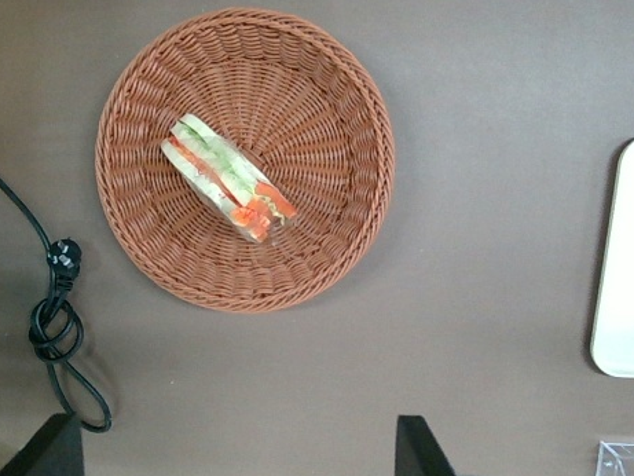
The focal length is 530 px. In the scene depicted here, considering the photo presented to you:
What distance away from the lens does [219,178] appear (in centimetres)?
47.2

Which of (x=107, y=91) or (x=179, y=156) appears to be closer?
(x=179, y=156)

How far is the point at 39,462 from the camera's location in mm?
116

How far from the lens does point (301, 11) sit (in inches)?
21.87

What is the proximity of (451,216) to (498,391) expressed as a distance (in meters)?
0.208

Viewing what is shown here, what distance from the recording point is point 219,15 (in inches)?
19.70

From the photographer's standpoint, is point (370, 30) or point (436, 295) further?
point (436, 295)

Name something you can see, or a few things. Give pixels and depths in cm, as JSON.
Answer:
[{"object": "round orange-brown wicker basket", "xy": [307, 81], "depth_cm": 55.1}]

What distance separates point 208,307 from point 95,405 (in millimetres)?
203

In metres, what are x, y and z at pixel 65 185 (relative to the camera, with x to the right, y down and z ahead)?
(-0.276, -0.058, 0.568)

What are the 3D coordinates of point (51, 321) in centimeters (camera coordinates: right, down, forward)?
(-30.1, 9.4, 58.4)

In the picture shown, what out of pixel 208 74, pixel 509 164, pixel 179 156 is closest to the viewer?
pixel 179 156

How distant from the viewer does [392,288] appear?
59.5cm

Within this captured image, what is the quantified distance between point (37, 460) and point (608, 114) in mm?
617

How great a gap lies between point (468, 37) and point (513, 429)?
1.431 feet

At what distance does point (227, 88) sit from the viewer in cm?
54.7

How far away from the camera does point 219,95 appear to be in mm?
549

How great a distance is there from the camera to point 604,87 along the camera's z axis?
0.575 meters
